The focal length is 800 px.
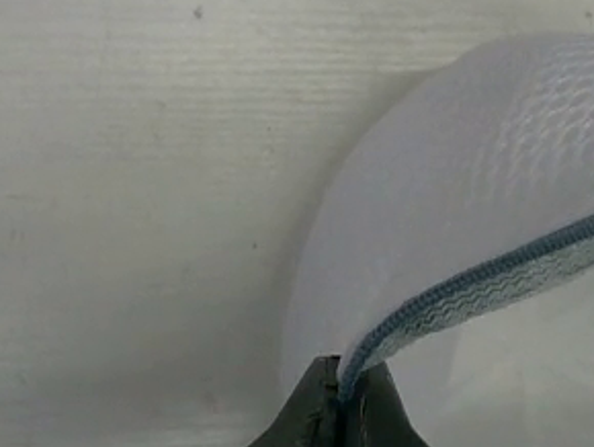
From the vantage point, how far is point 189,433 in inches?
8.54

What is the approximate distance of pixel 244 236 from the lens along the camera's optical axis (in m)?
0.218

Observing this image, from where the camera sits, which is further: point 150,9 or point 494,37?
point 494,37

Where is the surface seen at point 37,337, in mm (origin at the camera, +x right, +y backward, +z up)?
(-63, -208, -28)

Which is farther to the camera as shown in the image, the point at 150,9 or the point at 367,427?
the point at 150,9

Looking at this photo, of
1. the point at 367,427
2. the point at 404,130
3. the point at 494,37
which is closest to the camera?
the point at 367,427

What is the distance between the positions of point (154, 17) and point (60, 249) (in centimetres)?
6.3

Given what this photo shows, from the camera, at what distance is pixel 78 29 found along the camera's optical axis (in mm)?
206

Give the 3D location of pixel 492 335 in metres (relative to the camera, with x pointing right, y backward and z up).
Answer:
(0.058, -0.231, -0.033)

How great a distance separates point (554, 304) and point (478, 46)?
80 mm

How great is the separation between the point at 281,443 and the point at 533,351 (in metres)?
0.152

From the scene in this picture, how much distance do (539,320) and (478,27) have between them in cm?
8.9

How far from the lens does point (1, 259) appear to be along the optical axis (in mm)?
205

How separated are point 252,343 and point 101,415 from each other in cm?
4.2

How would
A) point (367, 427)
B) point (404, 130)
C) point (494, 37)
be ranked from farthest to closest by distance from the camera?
point (494, 37) → point (404, 130) → point (367, 427)

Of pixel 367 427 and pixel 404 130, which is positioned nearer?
pixel 367 427

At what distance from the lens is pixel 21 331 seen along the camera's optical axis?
207mm

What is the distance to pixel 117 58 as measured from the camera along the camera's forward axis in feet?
0.682

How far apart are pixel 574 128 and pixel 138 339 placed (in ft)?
0.398

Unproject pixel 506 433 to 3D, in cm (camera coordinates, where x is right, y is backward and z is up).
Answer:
(6.4, -23.4, -6.4)

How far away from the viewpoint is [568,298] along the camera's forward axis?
0.235 m

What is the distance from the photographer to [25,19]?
0.203m

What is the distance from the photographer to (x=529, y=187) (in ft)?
0.551
